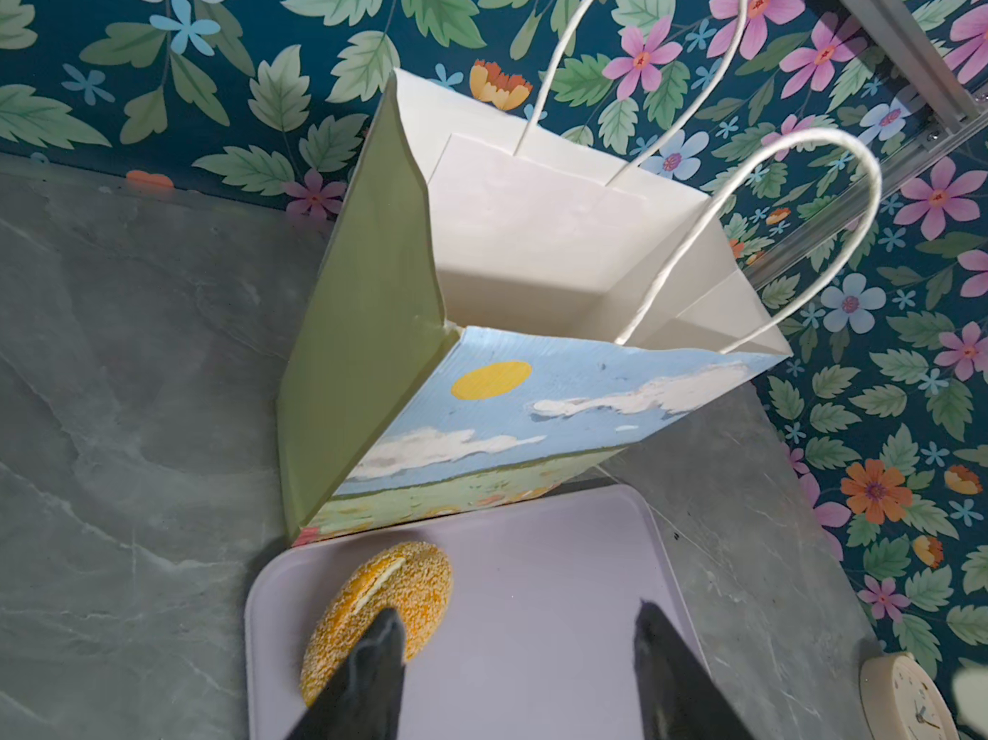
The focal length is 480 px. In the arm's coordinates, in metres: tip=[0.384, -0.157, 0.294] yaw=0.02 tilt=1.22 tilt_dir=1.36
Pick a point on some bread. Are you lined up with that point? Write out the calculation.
Bread: at (401, 578)
Spot straight below the gripper: (267, 733)
Error right in the image ≈ 0.050 m
Error up in the image ≈ 0.075 m
Image right, in the arm's axes = (cos(yaw), sin(yaw)) = (cos(0.02), sin(0.02)) = (1.000, 0.020)
Image up, in the arm's axes = (-sin(yaw), cos(yaw)) = (-0.020, 1.000)
Move = error right × image right + error up × image up = 0.050 × (1.000, 0.020) + 0.075 × (-0.020, 1.000) = (0.049, 0.076) m
New position = tip + move = (0.384, -0.157) + (0.049, 0.076) = (0.433, -0.081) m
Length of the move = √(0.049² + 0.076²) = 0.090 m
Lined up (within 0.02 m)? 0.090 ≥ 0.02, so no
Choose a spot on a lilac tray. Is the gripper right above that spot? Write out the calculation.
Lilac tray: at (519, 684)
Spot straight below the gripper: (267, 733)
Error right in the image ≈ 0.171 m
Error up in the image ≈ 0.032 m
Image right, in the arm's axes = (cos(yaw), sin(yaw)) = (cos(0.02), sin(0.02)) = (1.000, 0.020)
Image up, in the arm's axes = (-sin(yaw), cos(yaw)) = (-0.020, 1.000)
Move = error right × image right + error up × image up = 0.171 × (1.000, 0.020) + 0.032 × (-0.020, 1.000) = (0.170, 0.035) m
New position = tip + move = (0.384, -0.157) + (0.170, 0.035) = (0.554, -0.122) m
Length of the move = √(0.170² + 0.035²) = 0.174 m
Lined up (within 0.02 m)? 0.174 ≥ 0.02, so no
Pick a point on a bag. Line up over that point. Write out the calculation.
Bag: at (515, 252)
Spot straight below the gripper: (267, 733)
Error right in the image ≈ 0.044 m
Error up in the image ≈ 0.217 m
Image right, in the arm's axes = (cos(yaw), sin(yaw)) = (cos(0.02), sin(0.02)) = (1.000, 0.020)
Image up, in the arm's axes = (-sin(yaw), cos(yaw)) = (-0.020, 1.000)
Move = error right × image right + error up × image up = 0.044 × (1.000, 0.020) + 0.217 × (-0.020, 1.000) = (0.040, 0.218) m
New position = tip + move = (0.384, -0.157) + (0.040, 0.218) = (0.424, 0.061) m
Length of the move = √(0.040² + 0.218²) = 0.222 m
Lined up to begin with (within 0.02 m)? 0.222 ≥ 0.02, so no
